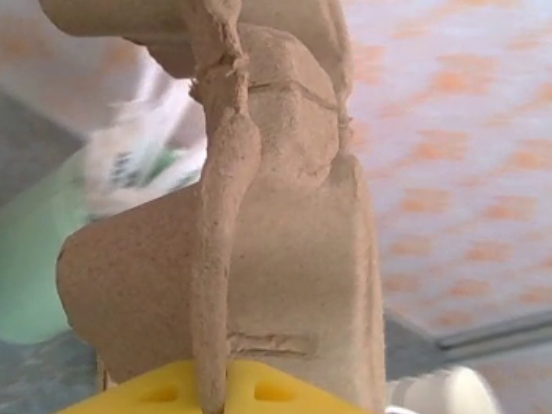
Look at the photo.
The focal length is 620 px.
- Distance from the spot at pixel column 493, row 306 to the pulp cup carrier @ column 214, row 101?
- 34.4 in
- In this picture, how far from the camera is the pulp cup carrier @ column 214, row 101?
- 3.9 in
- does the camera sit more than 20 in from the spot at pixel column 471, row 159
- yes
